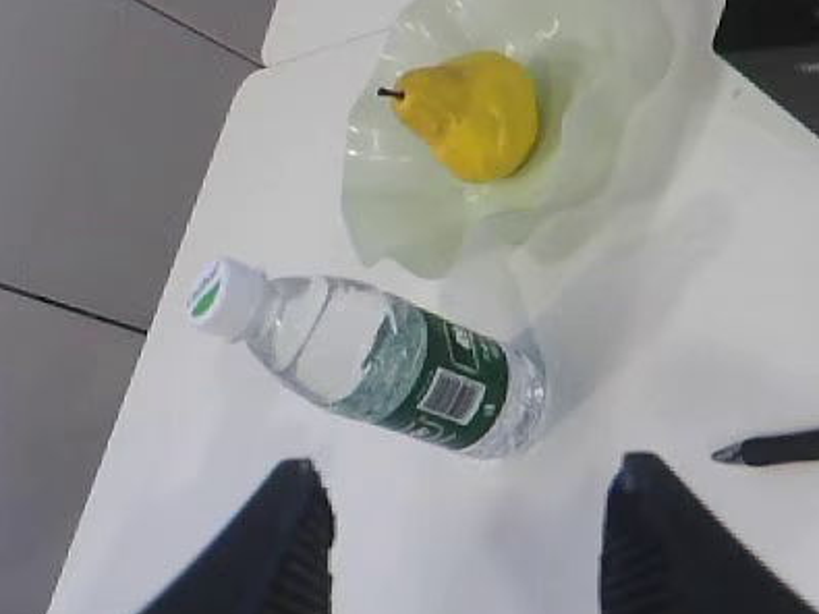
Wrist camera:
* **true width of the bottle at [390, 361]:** 2 in
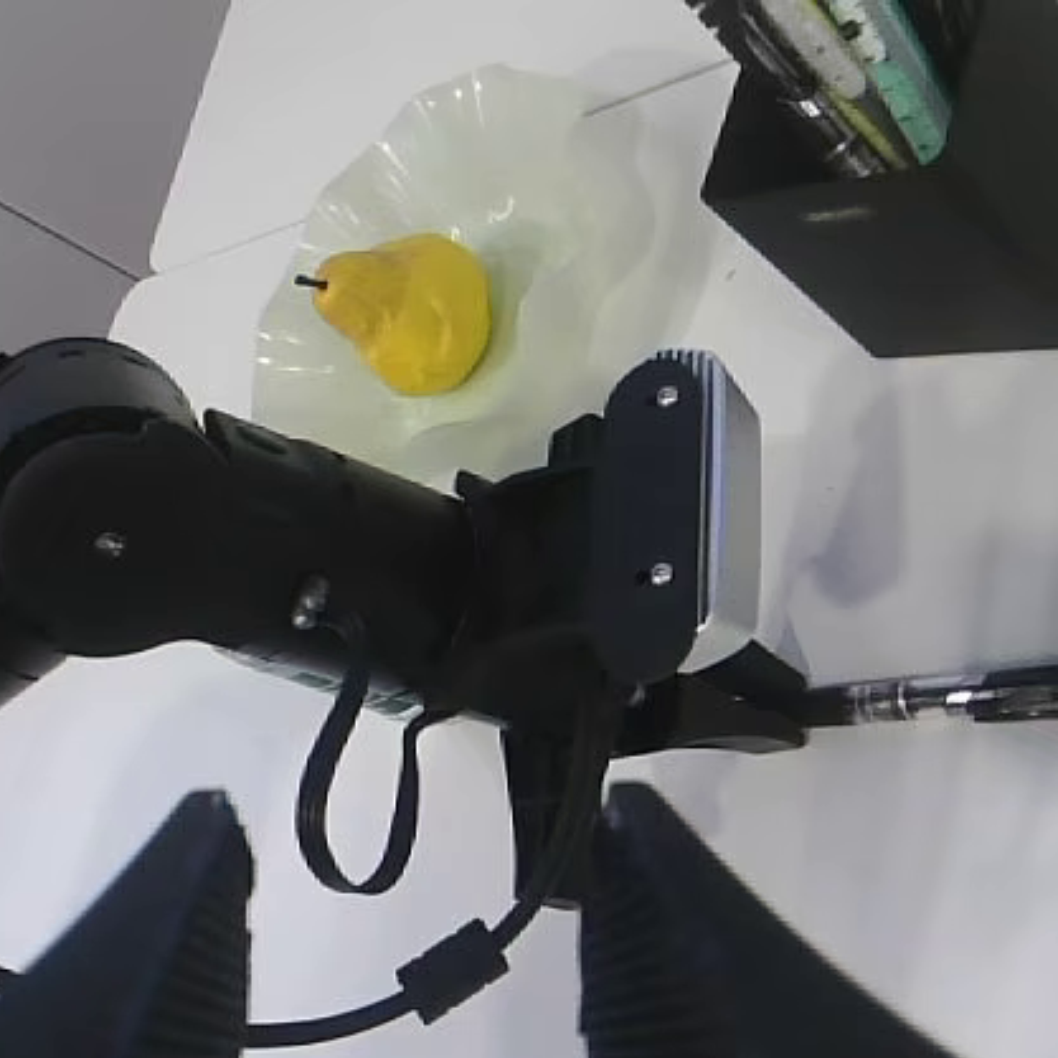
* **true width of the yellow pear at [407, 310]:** 3 in
